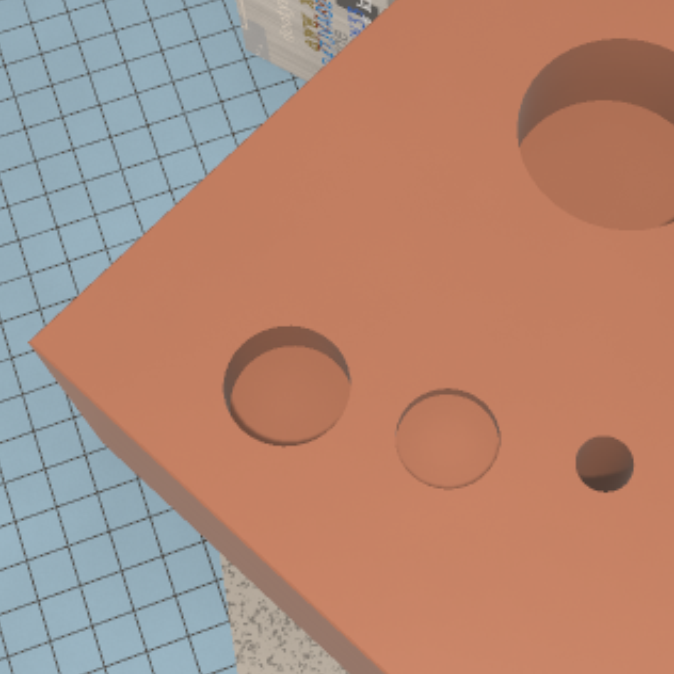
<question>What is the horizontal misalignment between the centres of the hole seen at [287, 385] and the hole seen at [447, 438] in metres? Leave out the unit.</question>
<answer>0.04</answer>
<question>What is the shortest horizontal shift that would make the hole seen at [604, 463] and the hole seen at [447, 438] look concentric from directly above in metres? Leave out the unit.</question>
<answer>0.03</answer>
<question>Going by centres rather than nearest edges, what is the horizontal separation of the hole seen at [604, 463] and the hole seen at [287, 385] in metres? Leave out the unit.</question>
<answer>0.07</answer>
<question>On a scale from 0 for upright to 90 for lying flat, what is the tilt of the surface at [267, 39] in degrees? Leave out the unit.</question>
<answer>0</answer>
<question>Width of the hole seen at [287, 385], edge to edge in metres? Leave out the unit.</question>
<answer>0.03</answer>
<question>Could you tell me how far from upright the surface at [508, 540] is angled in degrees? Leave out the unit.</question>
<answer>90</answer>
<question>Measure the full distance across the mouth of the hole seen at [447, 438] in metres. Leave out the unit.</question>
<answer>0.02</answer>
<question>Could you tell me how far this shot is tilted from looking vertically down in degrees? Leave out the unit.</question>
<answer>21</answer>
